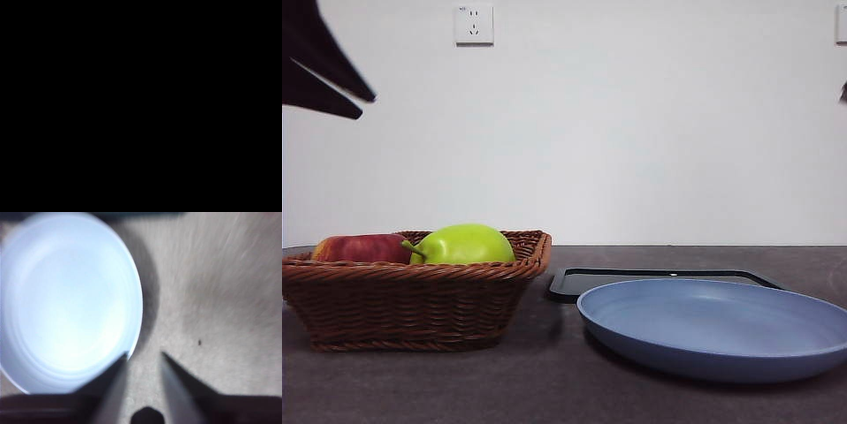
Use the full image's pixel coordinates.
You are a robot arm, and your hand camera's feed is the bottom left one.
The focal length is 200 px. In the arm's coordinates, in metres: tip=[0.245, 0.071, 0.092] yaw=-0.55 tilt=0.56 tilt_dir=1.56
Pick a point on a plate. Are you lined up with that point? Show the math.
Plate: at (66, 300)
Spot straight below the gripper: (168, 355)
Gap right in the image ≈ -0.118 m
Gap up in the image ≈ 0.059 m
Image right, in the arm's axes = (cos(yaw), sin(yaw)) = (cos(-0.55), sin(-0.55)) = (0.853, -0.523)
Image up, in the arm's axes = (-sin(yaw), cos(yaw)) = (0.523, 0.853)
Move = gap right * image right + gap up * image up = -0.118 * (0.853, -0.523) + 0.059 * (0.523, 0.853) = (-0.070, 0.112) m
Goal = tip + move = (0.245, 0.071) + (-0.070, 0.112) = (0.175, 0.183) m
Length of the move = sqrt((-0.070)^2 + 0.112^2) = 0.132 m
Lined up (within 0.02 m)? 0.132 >= 0.02, so no
